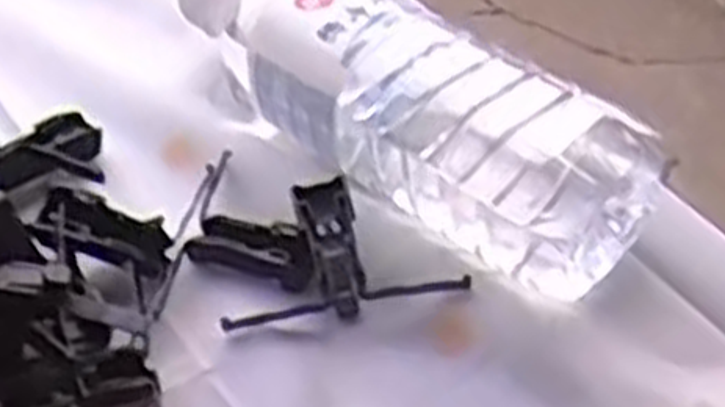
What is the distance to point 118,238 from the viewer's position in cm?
42.1

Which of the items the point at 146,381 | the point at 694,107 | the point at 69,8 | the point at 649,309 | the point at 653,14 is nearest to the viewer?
the point at 146,381

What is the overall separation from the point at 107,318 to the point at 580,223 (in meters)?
0.17

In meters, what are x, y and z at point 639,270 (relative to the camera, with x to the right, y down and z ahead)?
(0.100, 0.024, 0.435)

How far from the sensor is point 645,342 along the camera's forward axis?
40.9 cm

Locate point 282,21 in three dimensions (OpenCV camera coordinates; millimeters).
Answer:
(-29, -67, 449)

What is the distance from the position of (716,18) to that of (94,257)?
1.30m

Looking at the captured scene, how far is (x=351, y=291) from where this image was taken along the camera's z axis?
0.42 metres

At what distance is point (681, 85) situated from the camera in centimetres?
145.4

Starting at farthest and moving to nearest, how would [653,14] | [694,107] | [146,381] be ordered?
[653,14], [694,107], [146,381]

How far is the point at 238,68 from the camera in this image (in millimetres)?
471

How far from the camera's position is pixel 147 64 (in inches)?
20.33

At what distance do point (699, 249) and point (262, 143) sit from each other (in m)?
0.17

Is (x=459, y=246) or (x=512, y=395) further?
(x=459, y=246)

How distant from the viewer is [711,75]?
1484 mm

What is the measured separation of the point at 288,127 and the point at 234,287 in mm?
72

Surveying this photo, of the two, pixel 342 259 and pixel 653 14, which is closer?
pixel 342 259

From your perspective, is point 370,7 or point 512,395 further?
point 370,7

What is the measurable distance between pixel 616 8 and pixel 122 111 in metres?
1.35

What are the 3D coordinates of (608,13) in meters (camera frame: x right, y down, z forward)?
(0.353, -0.273, 1.756)

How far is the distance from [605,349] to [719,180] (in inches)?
41.73

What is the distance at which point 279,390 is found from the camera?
1.296ft

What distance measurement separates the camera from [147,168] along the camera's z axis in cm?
47.5
